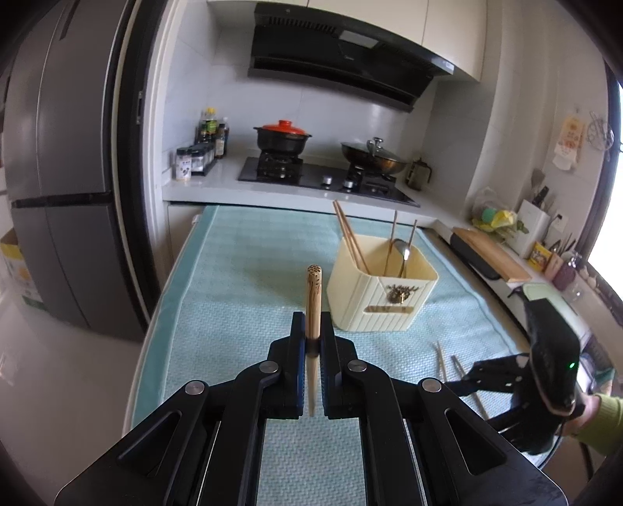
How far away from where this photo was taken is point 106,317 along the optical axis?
2.656ft

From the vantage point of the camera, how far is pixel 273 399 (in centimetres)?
6.8

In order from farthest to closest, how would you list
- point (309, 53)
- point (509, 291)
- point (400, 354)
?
point (309, 53) → point (509, 291) → point (400, 354)

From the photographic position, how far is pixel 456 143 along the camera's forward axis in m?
0.95

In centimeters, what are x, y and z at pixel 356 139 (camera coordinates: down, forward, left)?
(-63.9, 116.7, -25.3)

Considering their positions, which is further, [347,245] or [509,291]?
[509,291]

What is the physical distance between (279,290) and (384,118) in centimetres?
116.0

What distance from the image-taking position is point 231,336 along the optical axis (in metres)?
0.34

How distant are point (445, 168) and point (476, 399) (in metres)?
1.13

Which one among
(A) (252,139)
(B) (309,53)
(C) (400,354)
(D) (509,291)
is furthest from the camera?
(A) (252,139)

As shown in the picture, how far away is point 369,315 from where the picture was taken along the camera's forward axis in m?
0.37

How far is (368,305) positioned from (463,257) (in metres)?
0.57

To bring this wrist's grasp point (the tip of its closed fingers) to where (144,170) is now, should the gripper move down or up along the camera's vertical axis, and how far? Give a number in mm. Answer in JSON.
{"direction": "up", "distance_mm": 285}

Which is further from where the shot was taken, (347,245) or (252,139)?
(252,139)

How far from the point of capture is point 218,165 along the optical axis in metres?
0.90

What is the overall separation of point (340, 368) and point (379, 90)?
1.28 metres

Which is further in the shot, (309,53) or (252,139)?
(252,139)

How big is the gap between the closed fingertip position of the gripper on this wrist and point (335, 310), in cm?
28.2

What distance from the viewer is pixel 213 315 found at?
367 mm

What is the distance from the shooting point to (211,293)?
405mm

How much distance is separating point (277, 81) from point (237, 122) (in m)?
0.29

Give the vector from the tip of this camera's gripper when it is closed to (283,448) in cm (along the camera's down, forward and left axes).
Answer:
(19.0, 8.7, 3.1)

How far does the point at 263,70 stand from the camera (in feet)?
2.75

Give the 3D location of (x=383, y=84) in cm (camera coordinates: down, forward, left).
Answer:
(-82.8, 88.9, -35.0)

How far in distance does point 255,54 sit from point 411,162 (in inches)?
40.92

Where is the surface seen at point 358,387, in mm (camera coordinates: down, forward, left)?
(44, 72, -17)

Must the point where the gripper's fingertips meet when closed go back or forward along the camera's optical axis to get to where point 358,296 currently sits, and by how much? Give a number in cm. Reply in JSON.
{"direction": "forward", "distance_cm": 22.2}
